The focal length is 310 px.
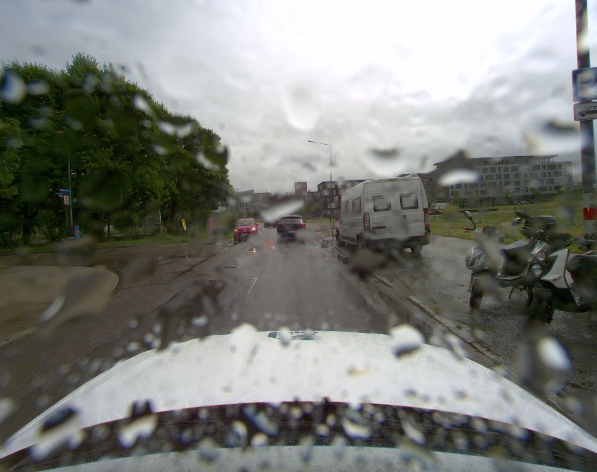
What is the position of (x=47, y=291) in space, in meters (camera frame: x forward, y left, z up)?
(7.29, 5.99, -1.29)

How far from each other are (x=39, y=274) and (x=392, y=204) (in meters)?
11.8

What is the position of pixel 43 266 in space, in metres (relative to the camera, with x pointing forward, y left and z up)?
(12.37, 10.38, -1.20)

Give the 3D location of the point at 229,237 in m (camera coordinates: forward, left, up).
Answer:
(25.13, 5.69, -0.07)

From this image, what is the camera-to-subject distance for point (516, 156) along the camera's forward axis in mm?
4615

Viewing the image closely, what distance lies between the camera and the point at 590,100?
4104mm

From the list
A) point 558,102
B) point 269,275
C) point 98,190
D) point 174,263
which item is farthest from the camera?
point 98,190

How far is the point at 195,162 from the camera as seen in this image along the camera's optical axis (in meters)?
31.3

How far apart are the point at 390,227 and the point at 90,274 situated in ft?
31.2

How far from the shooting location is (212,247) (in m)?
16.8

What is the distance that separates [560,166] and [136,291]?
7984mm

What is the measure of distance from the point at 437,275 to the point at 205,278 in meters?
5.47

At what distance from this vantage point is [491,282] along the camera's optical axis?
4752mm

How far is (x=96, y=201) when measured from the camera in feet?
74.2

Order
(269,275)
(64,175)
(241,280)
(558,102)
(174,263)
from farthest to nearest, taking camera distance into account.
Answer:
(64,175), (174,263), (269,275), (241,280), (558,102)

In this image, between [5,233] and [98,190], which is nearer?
[98,190]

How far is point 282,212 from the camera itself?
1795cm

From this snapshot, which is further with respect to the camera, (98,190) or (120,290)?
(98,190)

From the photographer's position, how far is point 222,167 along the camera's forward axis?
118 feet

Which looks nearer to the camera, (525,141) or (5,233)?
(525,141)

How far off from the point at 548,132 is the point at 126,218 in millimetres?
41933

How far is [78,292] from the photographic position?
732cm

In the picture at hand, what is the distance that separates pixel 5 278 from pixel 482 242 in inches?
494
